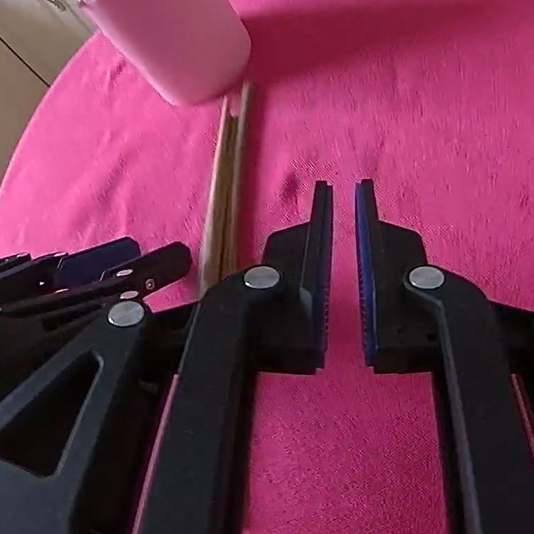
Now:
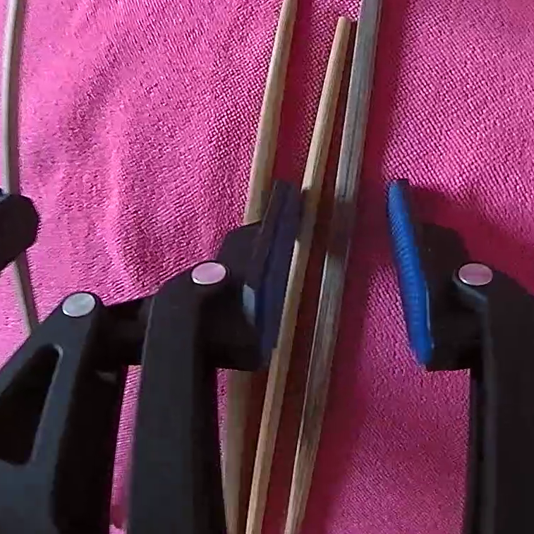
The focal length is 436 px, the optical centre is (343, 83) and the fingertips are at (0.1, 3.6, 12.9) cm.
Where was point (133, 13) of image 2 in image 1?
[132, 138]
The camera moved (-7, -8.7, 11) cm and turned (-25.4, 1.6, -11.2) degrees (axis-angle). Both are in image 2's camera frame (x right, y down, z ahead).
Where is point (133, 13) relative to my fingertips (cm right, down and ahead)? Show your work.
In image 1: (132, 138)
Lens distortion: too large to triangulate
Depth: about 15.5 cm
Right of the camera: about -8.2 cm
Down from the camera: about -2.7 cm
Offset = (right, down, depth) - fingertips = (-8.2, -2.7, 15.5) - (0.1, 3.6, 12.9) = (-8.3, -6.3, 2.6) cm
Is that point where the fingertips would close? no
